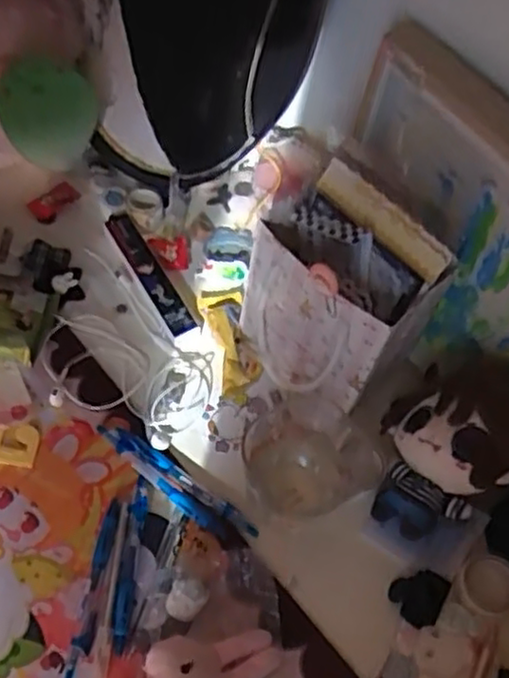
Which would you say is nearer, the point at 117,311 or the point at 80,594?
the point at 80,594

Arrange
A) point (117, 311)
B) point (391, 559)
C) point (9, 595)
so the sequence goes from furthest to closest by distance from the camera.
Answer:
point (117, 311)
point (391, 559)
point (9, 595)

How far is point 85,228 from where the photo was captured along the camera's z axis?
0.681 metres

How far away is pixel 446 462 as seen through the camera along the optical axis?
0.510 meters

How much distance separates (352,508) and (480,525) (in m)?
0.098

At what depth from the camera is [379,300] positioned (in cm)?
52.6

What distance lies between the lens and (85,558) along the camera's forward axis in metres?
0.505

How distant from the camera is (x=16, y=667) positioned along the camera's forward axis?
0.444m

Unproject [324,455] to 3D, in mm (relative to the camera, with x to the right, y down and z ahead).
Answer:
(53, 90, 526)

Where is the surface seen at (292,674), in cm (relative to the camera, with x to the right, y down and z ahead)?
(2.9, 24.4, 47.1)

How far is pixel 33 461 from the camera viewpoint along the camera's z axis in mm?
537

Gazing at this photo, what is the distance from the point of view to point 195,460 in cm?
56.1

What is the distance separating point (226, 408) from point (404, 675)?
25.5 centimetres

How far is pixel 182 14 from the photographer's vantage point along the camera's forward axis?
684 mm

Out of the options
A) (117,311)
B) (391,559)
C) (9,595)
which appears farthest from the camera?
(117,311)

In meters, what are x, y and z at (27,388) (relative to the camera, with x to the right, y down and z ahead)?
(-0.196, 0.043, 0.585)

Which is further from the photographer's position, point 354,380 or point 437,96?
point 354,380

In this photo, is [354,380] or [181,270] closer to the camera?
[354,380]

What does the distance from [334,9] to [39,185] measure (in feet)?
0.987

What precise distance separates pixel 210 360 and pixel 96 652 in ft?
0.885

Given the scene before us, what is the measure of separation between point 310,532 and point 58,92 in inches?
16.81

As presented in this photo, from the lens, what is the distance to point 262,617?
1.595ft

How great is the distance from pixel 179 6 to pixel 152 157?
0.422 feet
